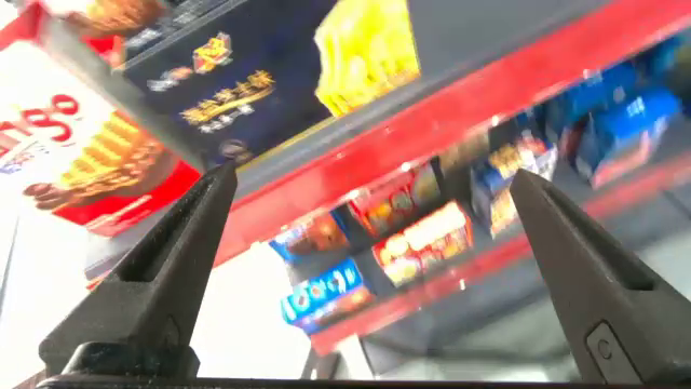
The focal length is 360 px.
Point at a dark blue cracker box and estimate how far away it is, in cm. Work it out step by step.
Pixel: (224, 69)
Endpoints: (133, 82), (316, 82)
Size in the image = 316 − 133 = 183 px
True size ≈ 8.3 cm
Distance from the camera = focal length × true size ÷ size in the image = 360 × 8.3 ÷ 183 = 16.3 cm
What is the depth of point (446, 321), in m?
0.80
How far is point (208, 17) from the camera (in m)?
0.14
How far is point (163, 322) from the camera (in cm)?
7.8
